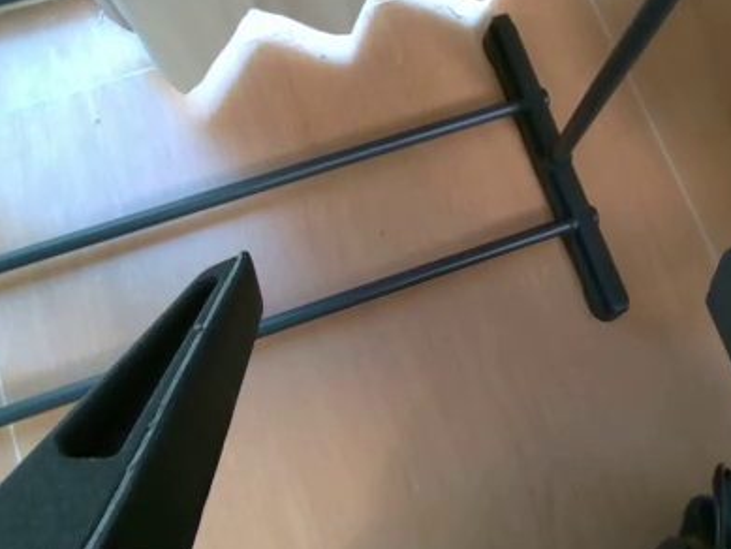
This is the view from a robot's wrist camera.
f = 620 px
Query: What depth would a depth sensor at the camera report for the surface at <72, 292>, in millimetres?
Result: 755
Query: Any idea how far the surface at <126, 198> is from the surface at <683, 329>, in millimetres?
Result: 693
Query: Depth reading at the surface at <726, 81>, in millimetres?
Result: 791
